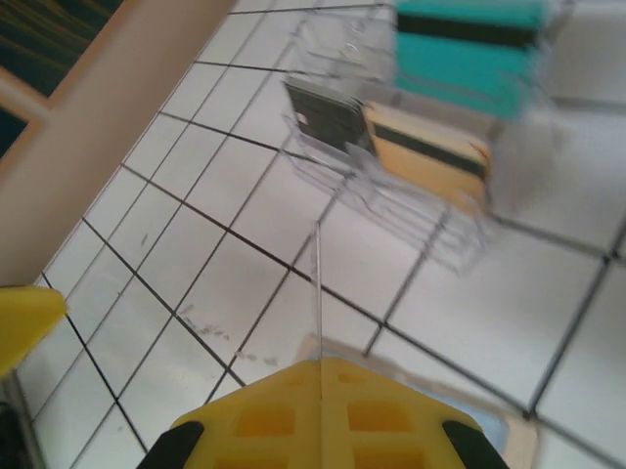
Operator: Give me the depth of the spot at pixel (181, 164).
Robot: approximately 499 mm
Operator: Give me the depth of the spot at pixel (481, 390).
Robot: approximately 223 mm
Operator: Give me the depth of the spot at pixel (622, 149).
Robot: approximately 239 mm
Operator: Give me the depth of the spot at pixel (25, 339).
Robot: approximately 233 mm
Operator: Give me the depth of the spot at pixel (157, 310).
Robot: approximately 402 mm
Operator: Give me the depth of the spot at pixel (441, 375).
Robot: approximately 238 mm
